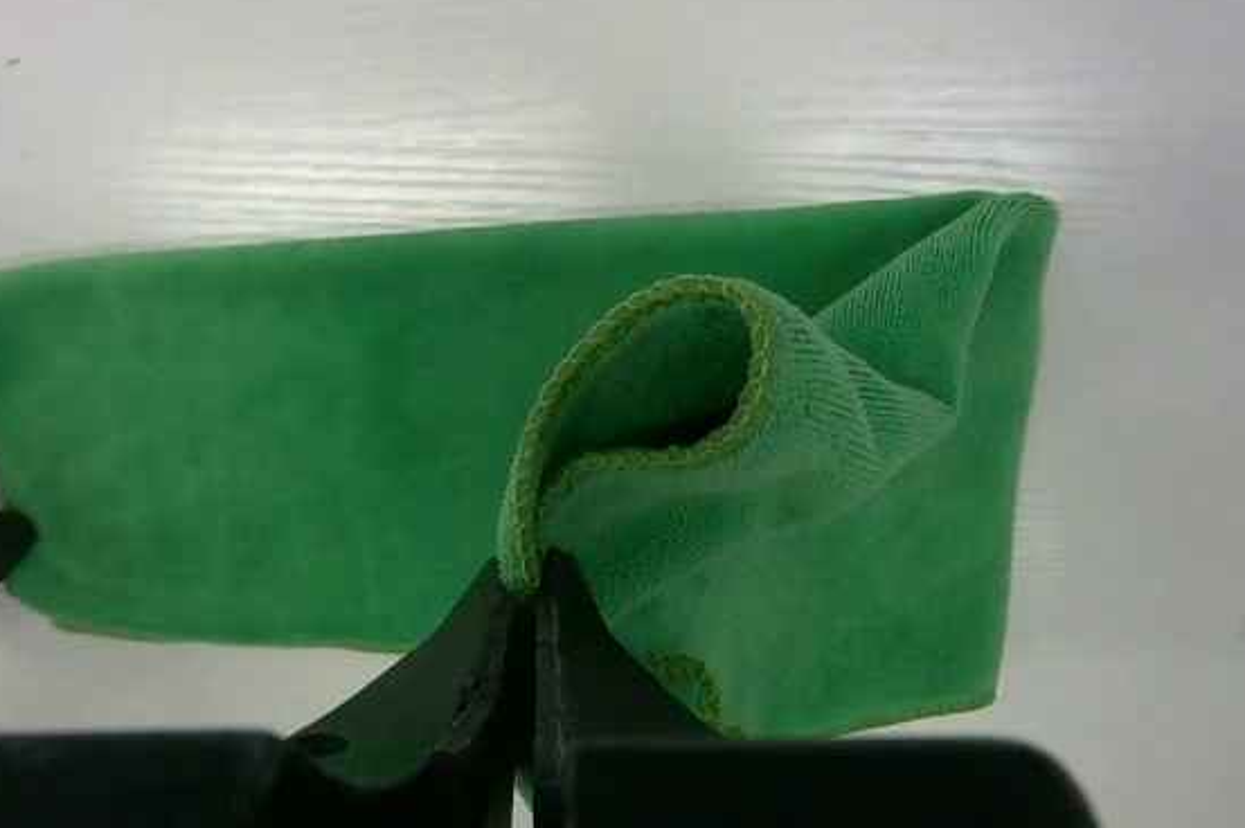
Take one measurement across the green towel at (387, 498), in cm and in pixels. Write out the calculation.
True span ≈ 34.2 cm
Edges: (37, 524), (1019, 454)
Apparent span = sqrt((1019 - 37)^2 + (524 - 454)^2) = 984 px
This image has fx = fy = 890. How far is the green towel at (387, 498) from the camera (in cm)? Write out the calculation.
Distance from the camera = focal length * true span / apparent span = 890 * 34.2 / 984 = 30.9 cm
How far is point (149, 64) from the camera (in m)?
0.281
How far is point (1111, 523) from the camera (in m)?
0.273
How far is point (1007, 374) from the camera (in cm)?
26.2
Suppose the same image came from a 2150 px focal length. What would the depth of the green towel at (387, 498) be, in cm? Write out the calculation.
Distance from the camera = focal length * true span / apparent span = 2150 * 34.2 / 984 = 74.7 cm
